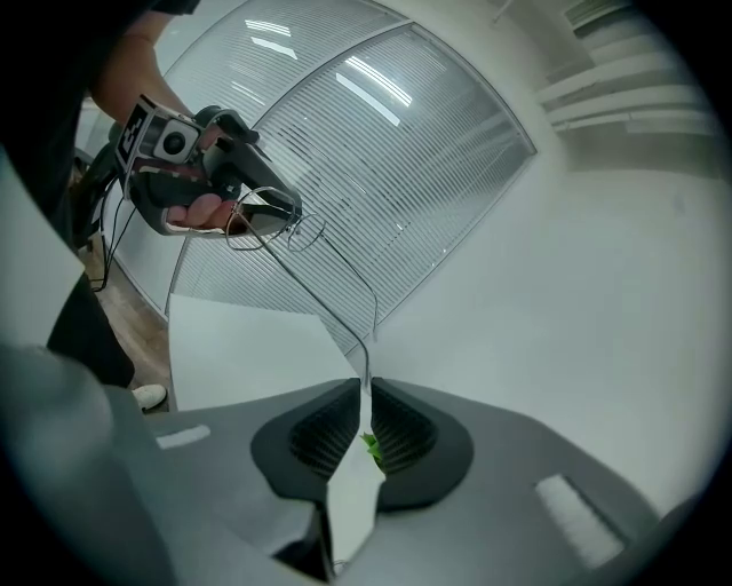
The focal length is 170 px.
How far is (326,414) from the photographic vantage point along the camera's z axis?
68 millimetres

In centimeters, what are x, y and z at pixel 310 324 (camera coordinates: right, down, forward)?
(-23.5, 13.7, 70.6)

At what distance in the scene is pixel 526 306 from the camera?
1.544 feet

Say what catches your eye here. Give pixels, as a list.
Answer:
- glasses [368,356]

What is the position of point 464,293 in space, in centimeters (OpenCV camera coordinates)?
(40.1, 0.6, 64.7)

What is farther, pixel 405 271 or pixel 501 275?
pixel 405 271

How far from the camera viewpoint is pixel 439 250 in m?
0.793

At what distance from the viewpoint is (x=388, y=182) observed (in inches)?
26.79

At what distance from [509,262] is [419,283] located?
397 mm

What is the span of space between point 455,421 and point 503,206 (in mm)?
977

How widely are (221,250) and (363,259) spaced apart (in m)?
0.694

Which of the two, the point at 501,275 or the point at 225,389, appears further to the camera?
the point at 501,275

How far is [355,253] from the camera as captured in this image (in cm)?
76.7

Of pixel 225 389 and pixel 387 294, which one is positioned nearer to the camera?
pixel 225 389

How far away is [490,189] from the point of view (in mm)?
685

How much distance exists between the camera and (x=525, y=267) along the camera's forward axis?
51.1 centimetres

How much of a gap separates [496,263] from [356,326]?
2.306 ft

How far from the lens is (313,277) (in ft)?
2.540
